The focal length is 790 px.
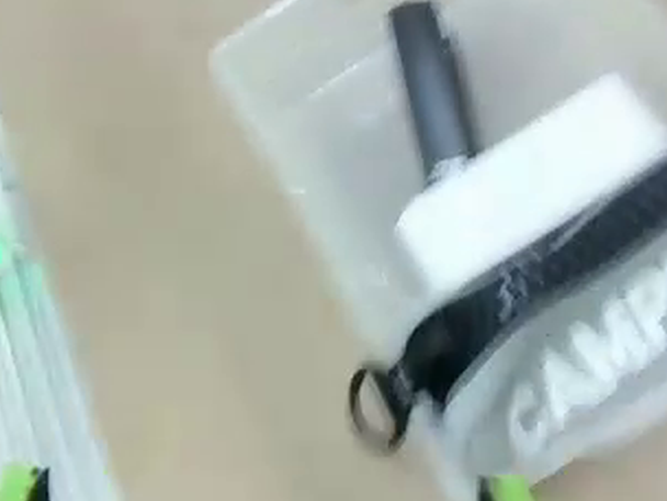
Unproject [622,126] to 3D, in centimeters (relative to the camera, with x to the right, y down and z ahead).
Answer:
(13.4, -5.6, 34.8)

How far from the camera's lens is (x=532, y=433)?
0.343m

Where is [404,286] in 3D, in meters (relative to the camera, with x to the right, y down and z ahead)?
(0.039, 0.020, 0.435)

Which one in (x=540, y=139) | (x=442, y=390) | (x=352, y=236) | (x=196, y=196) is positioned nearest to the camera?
(x=442, y=390)

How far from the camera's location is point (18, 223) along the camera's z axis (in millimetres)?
721

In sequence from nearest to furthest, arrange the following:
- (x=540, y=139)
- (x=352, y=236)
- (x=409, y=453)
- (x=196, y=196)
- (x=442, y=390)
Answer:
1. (x=442, y=390)
2. (x=540, y=139)
3. (x=409, y=453)
4. (x=352, y=236)
5. (x=196, y=196)

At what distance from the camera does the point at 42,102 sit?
577 millimetres

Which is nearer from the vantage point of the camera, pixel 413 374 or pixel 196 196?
pixel 413 374

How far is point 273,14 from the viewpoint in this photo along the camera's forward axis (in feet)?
1.424

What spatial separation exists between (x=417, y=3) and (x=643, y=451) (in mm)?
269

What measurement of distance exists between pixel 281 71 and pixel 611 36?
7.70 inches

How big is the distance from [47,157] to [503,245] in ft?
1.184

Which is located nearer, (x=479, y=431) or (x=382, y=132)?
(x=479, y=431)

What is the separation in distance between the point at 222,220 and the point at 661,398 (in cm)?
28.5

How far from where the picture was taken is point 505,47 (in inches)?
18.16

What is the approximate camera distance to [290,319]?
453 millimetres

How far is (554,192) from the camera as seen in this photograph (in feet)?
1.140

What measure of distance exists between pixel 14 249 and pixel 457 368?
0.535m

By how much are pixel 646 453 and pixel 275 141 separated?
26.5cm

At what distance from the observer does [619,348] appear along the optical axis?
0.342 meters

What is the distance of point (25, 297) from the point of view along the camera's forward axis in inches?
27.48

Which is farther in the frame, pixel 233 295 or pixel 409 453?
pixel 233 295

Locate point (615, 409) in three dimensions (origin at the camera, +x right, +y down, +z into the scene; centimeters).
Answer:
(12.9, 7.1, 34.1)
